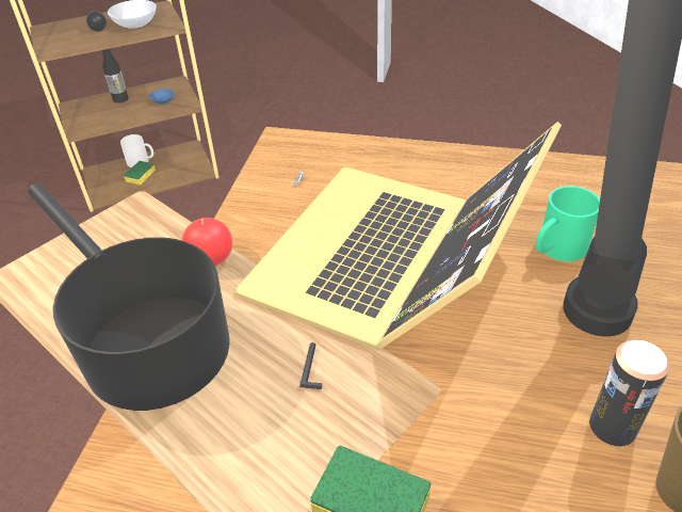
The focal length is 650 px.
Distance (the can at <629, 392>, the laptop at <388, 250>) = 41.5 cm.
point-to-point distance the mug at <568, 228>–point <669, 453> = 36.7 cm.
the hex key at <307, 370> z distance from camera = 83.4 cm.
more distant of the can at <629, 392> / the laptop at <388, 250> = The laptop.
